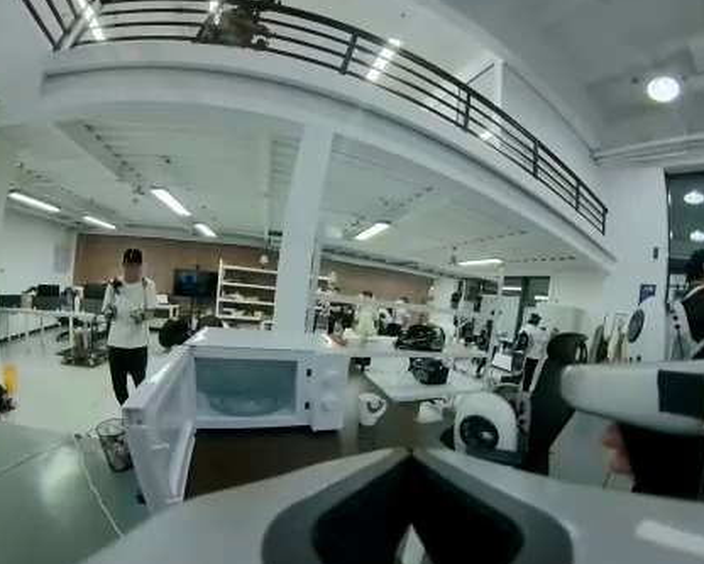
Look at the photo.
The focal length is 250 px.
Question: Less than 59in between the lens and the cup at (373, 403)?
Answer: Yes

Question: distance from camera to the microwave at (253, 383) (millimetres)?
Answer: Roughly 700mm

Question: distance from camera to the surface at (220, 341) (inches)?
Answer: Roughly 25.9in

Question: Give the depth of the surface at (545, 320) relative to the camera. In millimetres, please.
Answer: Roughly 4090mm

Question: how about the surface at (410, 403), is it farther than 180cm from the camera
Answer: Yes

